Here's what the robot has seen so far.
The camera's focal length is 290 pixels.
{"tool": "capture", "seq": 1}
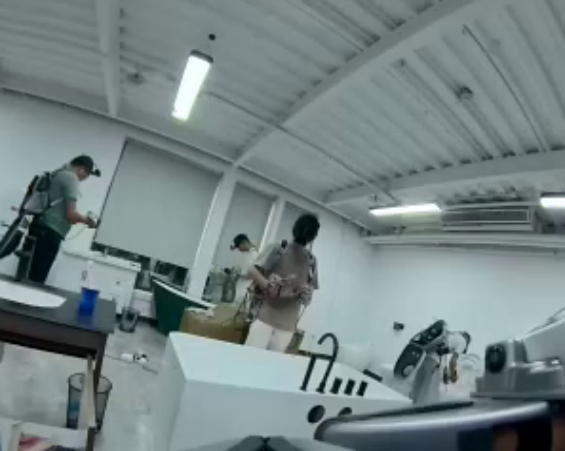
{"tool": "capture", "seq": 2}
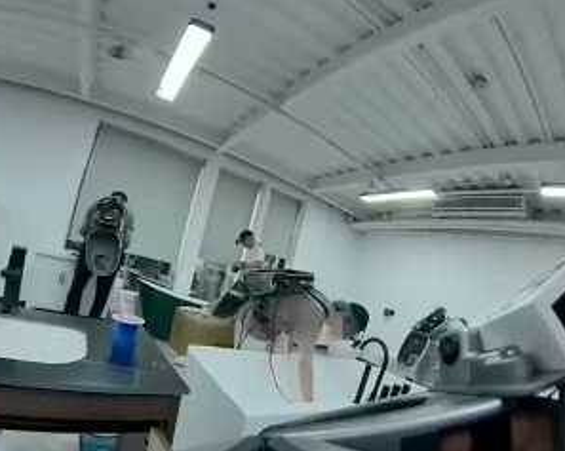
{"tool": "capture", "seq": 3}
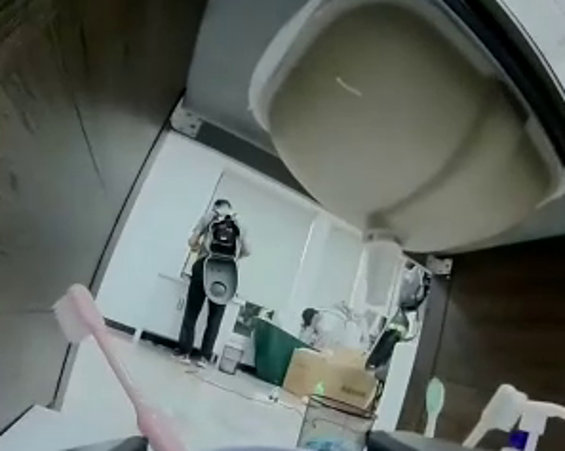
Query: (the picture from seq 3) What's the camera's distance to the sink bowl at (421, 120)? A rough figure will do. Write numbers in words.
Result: Thirty-three centimetres
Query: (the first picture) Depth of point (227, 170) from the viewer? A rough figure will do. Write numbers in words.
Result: Four hundred sixty-six centimetres
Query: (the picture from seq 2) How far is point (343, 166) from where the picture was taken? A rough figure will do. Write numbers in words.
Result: Four hundred thirty-three centimetres
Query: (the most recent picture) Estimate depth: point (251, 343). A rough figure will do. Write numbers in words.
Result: Three hundred thirty-five centimetres
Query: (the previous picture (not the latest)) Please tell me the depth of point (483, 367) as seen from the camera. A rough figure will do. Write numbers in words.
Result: Twelve centimetres
